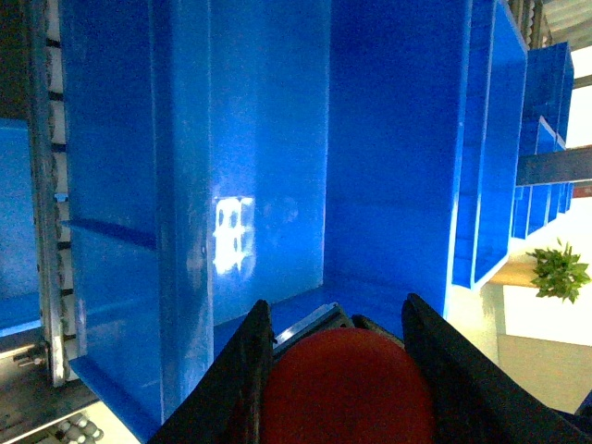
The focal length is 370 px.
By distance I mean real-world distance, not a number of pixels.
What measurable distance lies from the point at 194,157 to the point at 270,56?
12.63 inches

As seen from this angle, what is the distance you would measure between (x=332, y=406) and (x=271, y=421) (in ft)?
0.040

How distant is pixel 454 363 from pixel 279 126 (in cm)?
40.8

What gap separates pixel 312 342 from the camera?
0.078 m

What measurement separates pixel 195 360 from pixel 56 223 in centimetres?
23.2

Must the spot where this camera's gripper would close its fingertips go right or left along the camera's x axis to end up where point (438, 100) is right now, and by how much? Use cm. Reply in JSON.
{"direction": "right", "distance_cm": 15.7}

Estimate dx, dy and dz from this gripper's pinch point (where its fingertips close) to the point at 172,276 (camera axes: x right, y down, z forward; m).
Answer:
(-0.060, -0.001, 0.052)

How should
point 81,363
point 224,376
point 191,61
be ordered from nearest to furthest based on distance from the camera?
point 224,376, point 191,61, point 81,363

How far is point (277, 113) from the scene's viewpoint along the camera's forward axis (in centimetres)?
44.2

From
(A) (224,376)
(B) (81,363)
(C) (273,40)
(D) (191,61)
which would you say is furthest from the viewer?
(C) (273,40)

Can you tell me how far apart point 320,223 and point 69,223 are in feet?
1.054

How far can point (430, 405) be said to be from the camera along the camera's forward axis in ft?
0.252

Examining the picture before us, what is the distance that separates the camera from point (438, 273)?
0.452 metres

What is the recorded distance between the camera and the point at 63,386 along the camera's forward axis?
32.7cm

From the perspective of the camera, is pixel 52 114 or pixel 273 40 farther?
pixel 273 40

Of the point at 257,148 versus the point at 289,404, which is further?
the point at 257,148

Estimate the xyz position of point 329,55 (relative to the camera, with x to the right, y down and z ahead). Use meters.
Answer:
(0.046, -0.233, 0.503)

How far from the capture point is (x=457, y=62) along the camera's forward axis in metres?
0.410

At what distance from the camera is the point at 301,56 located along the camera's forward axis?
462 millimetres

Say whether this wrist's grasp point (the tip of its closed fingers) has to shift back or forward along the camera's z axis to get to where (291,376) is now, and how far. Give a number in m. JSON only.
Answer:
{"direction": "back", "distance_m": 0.028}

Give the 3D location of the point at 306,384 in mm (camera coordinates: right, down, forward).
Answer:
(2, 31, 72)

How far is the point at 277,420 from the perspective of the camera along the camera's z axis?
0.231 ft

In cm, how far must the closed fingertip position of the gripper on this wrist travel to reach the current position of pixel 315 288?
43.5

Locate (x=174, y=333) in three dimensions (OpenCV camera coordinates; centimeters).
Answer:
(-5.2, 4.6, 15.7)

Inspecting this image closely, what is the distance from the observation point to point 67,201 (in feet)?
1.032

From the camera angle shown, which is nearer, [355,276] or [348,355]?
[348,355]
